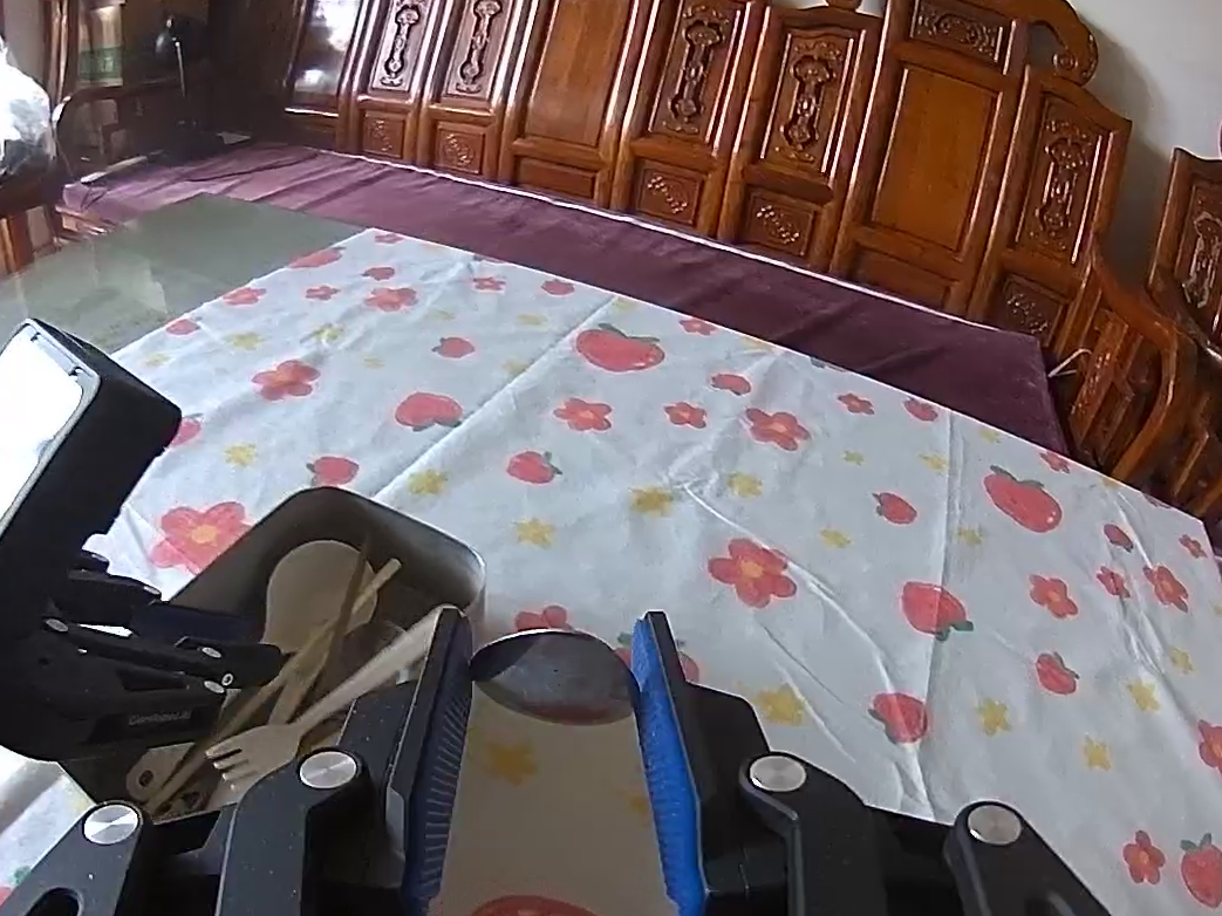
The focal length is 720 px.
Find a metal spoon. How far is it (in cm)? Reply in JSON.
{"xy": [545, 674], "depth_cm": 12.2}
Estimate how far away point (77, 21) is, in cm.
134.3
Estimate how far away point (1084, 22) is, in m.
0.834
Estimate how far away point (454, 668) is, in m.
0.107
